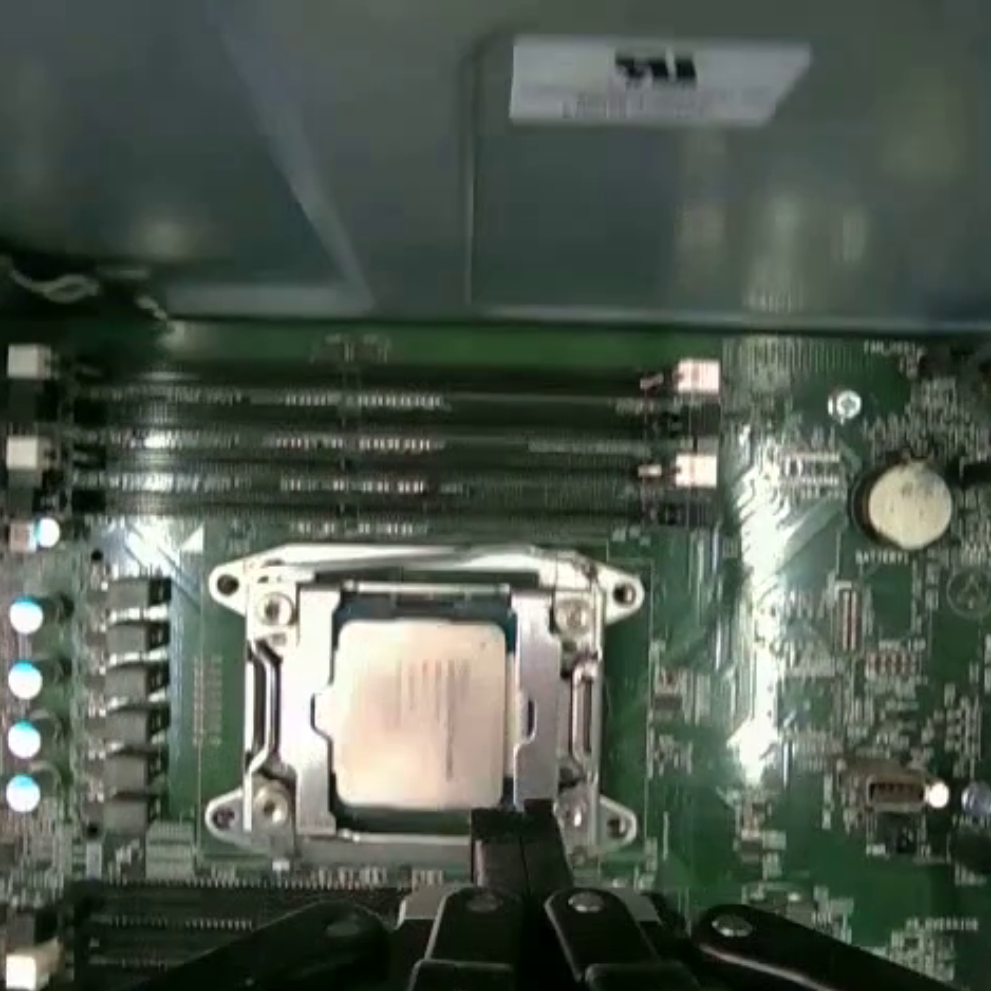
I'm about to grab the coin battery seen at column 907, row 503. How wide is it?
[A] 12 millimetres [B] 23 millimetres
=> B
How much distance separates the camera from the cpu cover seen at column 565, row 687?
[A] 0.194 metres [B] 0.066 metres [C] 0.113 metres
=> A
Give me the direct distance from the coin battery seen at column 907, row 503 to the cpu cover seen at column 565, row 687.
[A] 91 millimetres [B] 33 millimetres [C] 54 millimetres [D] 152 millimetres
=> A
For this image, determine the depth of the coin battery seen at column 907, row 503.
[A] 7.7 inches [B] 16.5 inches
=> A
